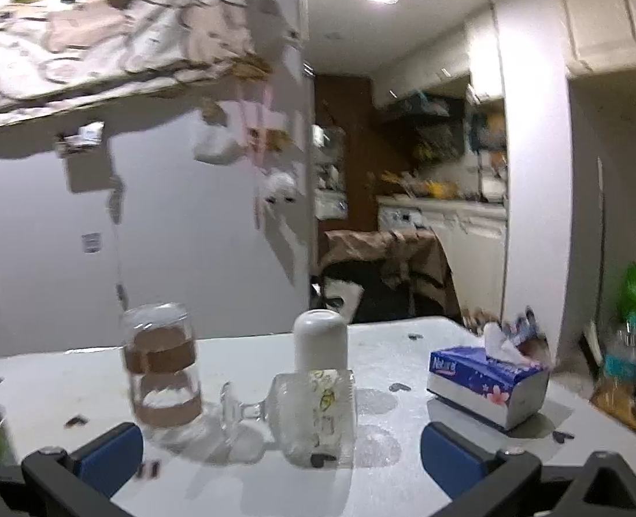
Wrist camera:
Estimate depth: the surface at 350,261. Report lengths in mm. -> 1315 mm
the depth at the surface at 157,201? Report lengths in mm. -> 1179 mm
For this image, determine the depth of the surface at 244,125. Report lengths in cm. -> 120.0 cm
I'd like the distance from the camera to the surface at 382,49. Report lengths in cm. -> 267.2 cm
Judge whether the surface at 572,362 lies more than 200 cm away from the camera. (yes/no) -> No
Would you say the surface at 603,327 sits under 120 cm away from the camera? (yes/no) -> No
